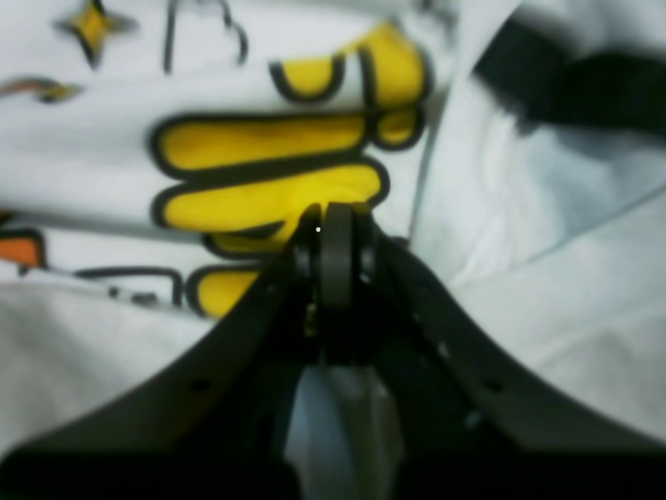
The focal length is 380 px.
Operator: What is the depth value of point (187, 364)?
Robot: It's roughly 64 mm from the lens.
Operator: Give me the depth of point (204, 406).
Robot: It's roughly 54 mm from the lens.
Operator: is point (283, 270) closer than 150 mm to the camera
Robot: Yes.
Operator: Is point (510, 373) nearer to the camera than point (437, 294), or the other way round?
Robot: The closer one is point (510, 373).
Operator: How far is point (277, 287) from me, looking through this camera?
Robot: About 85 mm from the camera.
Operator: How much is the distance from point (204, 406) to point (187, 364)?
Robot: Somewhere around 12 mm.
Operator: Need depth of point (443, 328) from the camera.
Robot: I'd estimate 69 mm.
